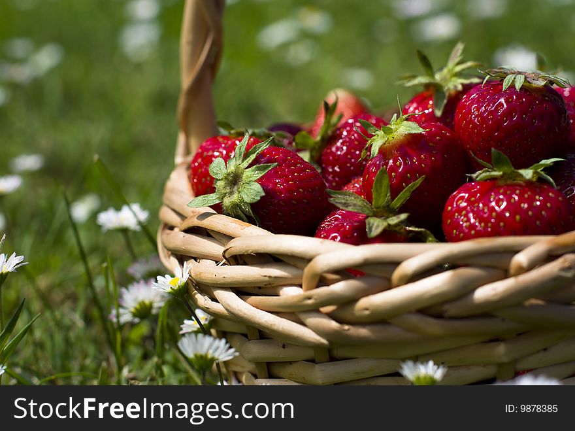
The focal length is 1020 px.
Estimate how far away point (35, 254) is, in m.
0.480
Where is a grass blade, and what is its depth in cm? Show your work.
Pixel: (88, 271)
Endpoints: (62, 190), (110, 344)
Size in the image = sqrt((110 - 62)^2 + (344 - 190)^2) = 161 px
Physical size ≈ 6.2 cm
Depth = focal length * physical size / size in the image = 1020 * 6.2 / 161 = 39.3 cm
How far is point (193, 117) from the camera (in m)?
0.410
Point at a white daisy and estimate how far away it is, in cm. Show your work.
Pixel: (532, 380)
Endpoints: (495, 383), (560, 380)
Size in the image = sqrt((560 - 495)^2 + (383 - 380)^2) = 65 px
Physical size ≈ 1.8 cm
Depth = focal length * physical size / size in the image = 1020 * 1.8 / 65 = 28.2 cm
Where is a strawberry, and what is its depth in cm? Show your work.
Pixel: (268, 188)
Endpoints: (210, 172), (328, 205)
Size in the image = sqrt((328 - 210)^2 + (205 - 172)^2) = 123 px
Physical size ≈ 4.1 cm
Depth = focal length * physical size / size in the image = 1020 * 4.1 / 123 = 34.0 cm
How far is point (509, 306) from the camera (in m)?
0.281
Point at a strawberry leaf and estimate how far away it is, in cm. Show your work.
Pixel: (350, 202)
Endpoints: (326, 190), (374, 212)
Size in the image = sqrt((374 - 326)^2 + (212 - 190)^2) = 53 px
Physical size ≈ 1.7 cm
Depth = focal length * physical size / size in the image = 1020 * 1.7 / 53 = 32.7 cm
